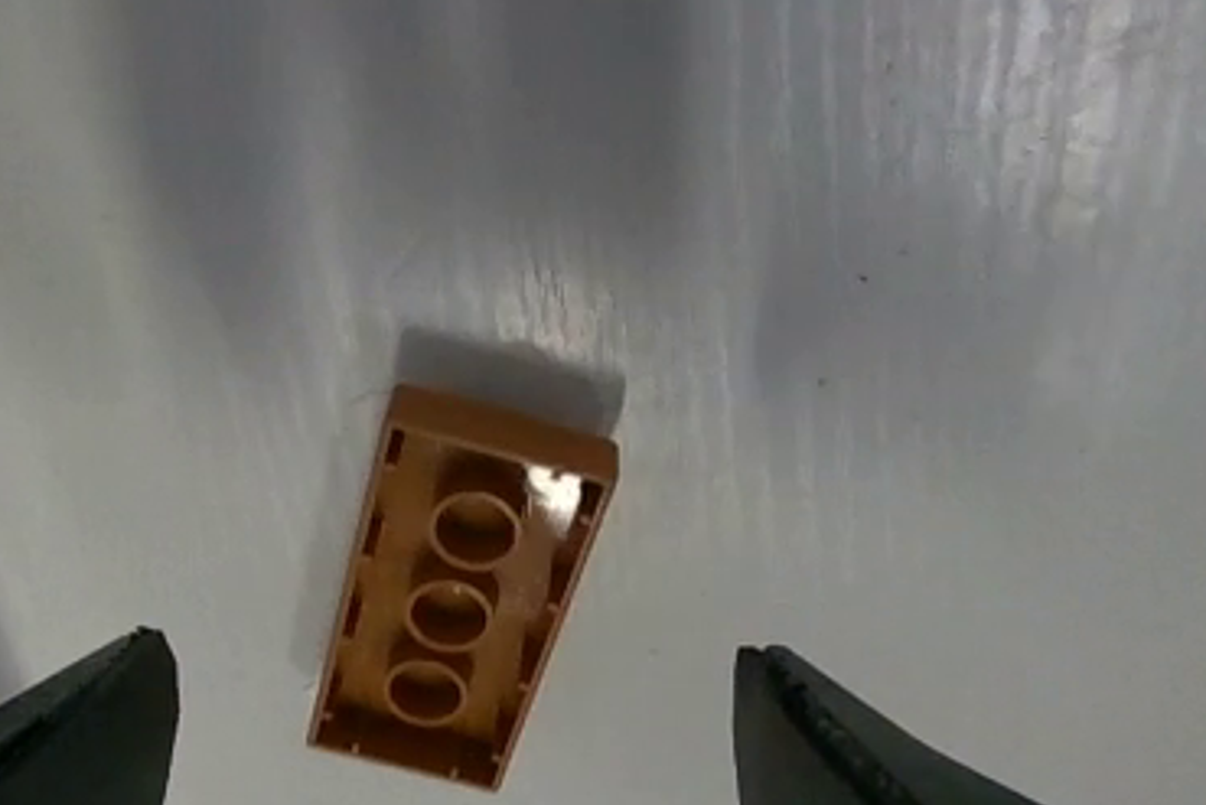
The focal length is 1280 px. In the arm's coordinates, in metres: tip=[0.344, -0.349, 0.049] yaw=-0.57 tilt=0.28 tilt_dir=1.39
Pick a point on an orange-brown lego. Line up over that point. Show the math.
Orange-brown lego: at (457, 588)
Where the gripper would land: (483, 517)
Gap right in the image ≈ -0.004 m
Gap up in the image ≈ -0.012 m
Image right, in the arm's axes = (cos(yaw), sin(yaw)) = (cos(-0.57), sin(-0.57)) = (0.842, -0.540)
Image up, in the arm's axes = (-sin(yaw), cos(yaw)) = (0.540, 0.842)
Move = gap right × image right + gap up × image up = -0.004 × (0.842, -0.540) + (-0.012) × (0.540, 0.842) = (-0.010, -0.008) m
New position = tip + move = (0.344, -0.349) + (-0.010, -0.008) = (0.334, -0.357) m
Length of the move = √((-0.010)² + (-0.008)²) = 0.013 m
Lined up to begin with (within 0.02 m)? 0.013 < 0.02, so yes
